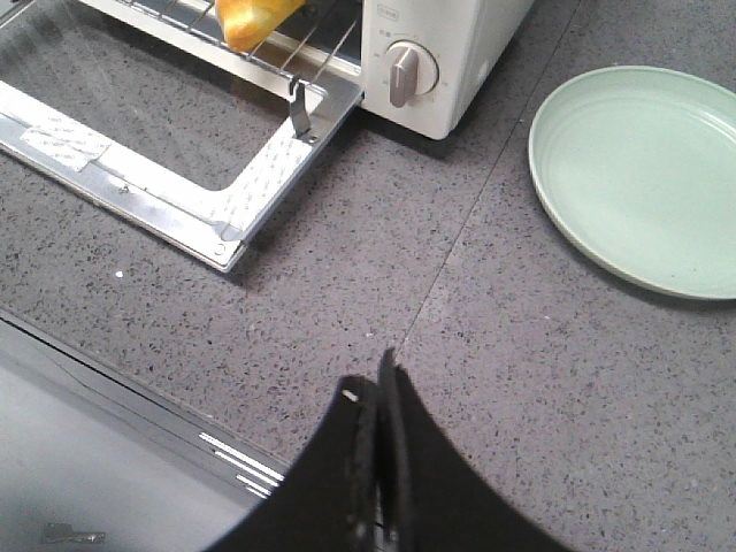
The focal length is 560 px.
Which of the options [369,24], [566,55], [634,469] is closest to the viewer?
[634,469]

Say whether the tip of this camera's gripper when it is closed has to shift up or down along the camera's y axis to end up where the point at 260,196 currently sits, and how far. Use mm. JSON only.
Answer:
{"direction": "up", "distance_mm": 72}

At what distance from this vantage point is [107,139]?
0.366m

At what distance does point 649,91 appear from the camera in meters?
0.442

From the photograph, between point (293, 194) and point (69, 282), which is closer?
point (69, 282)

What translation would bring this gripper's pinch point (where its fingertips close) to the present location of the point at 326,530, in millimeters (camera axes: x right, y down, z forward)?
(-7, -2, -52)

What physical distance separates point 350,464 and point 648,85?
1.491ft

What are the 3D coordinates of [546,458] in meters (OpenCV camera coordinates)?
(0.100, 0.108, 0.314)

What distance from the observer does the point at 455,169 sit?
0.413 metres

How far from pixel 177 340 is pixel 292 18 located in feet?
0.812

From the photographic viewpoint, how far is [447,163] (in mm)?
415

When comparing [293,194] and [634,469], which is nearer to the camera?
[634,469]

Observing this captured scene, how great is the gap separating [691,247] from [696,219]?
26mm

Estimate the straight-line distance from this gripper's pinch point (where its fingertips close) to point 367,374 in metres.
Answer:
0.218

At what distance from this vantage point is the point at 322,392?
325 millimetres

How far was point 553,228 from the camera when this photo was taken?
0.392m

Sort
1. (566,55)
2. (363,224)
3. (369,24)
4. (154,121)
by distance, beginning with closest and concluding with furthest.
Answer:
(369,24)
(363,224)
(154,121)
(566,55)

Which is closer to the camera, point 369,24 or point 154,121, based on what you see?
point 369,24

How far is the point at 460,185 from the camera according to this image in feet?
1.332

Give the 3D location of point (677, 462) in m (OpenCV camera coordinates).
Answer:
(0.174, 0.111, 0.316)

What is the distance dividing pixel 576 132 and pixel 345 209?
0.186 meters

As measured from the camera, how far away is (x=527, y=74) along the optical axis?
467 millimetres

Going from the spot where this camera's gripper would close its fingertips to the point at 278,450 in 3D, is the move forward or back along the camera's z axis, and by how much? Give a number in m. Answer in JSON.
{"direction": "forward", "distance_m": 0.191}

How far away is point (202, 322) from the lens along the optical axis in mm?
342

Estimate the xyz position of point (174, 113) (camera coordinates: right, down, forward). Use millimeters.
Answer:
(-142, -111, 424)

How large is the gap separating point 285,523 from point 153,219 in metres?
0.301

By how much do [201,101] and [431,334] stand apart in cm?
24.8
